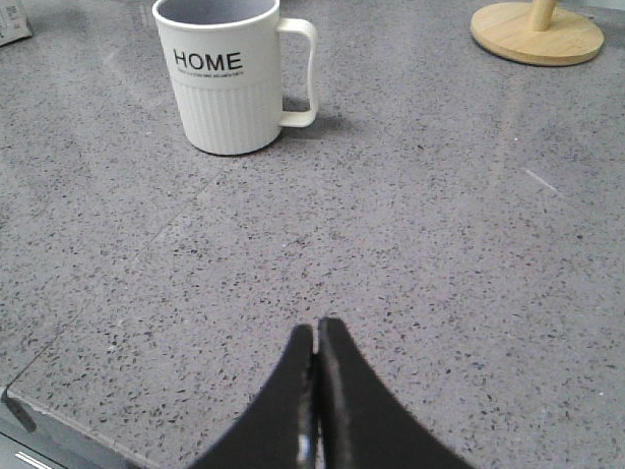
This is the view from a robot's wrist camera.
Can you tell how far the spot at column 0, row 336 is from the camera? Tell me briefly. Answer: Roughly 252 mm from the viewpoint.
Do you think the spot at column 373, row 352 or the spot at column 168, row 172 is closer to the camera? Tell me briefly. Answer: That would be the spot at column 373, row 352.
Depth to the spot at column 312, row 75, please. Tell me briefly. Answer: It's about 347 mm away.
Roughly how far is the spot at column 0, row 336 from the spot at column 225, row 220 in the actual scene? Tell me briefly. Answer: 131 mm
